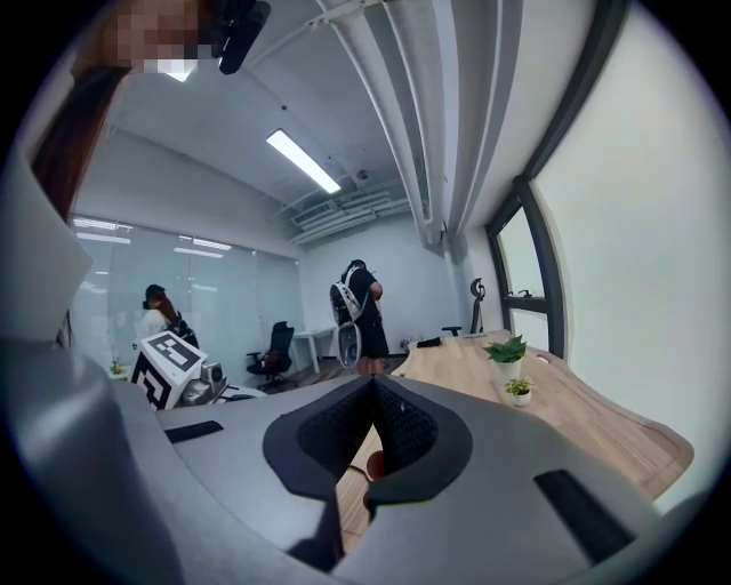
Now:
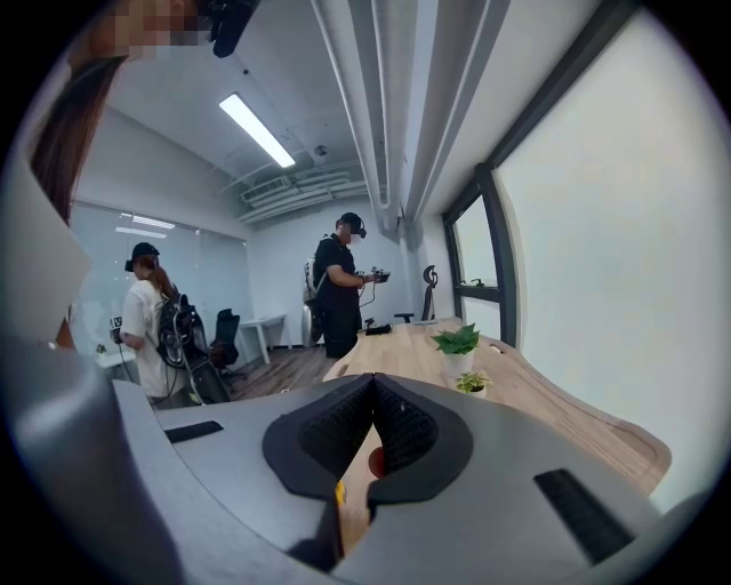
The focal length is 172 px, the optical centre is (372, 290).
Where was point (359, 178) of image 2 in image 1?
[401, 196]
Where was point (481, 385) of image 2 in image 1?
[527, 389]
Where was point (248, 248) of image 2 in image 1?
[300, 266]
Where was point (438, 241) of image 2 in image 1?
[482, 254]
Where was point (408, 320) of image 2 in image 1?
[456, 333]
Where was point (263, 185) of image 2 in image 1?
[311, 210]
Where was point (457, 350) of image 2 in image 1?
[506, 359]
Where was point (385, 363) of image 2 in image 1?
[438, 373]
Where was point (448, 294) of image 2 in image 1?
[496, 306]
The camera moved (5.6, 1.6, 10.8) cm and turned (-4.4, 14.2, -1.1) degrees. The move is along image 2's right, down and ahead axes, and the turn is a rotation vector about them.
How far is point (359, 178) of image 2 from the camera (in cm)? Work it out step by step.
In image 1: (401, 196)
Lens distortion: too large to triangulate
Depth: about 268.2 cm
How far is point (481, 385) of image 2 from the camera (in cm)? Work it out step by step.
In image 1: (527, 389)
Lens distortion: too large to triangulate
Depth: about 36.8 cm
